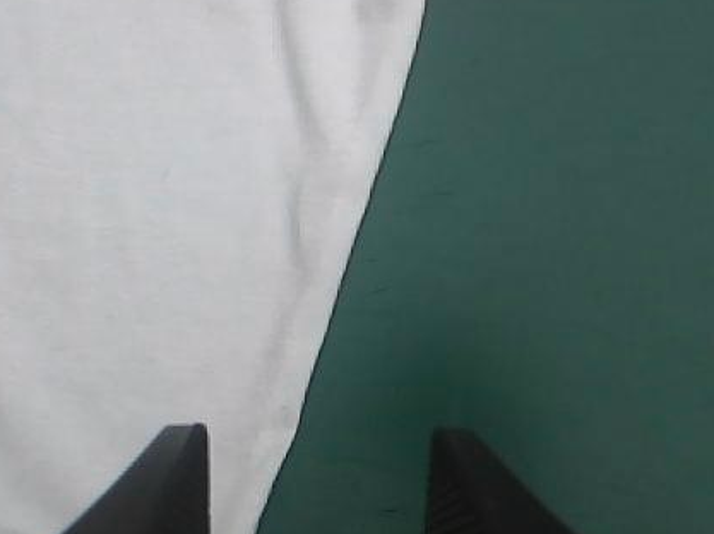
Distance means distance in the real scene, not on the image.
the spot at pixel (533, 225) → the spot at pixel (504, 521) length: 0.250m
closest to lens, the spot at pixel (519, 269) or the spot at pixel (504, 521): the spot at pixel (504, 521)
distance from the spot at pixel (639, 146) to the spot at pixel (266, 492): 0.195m
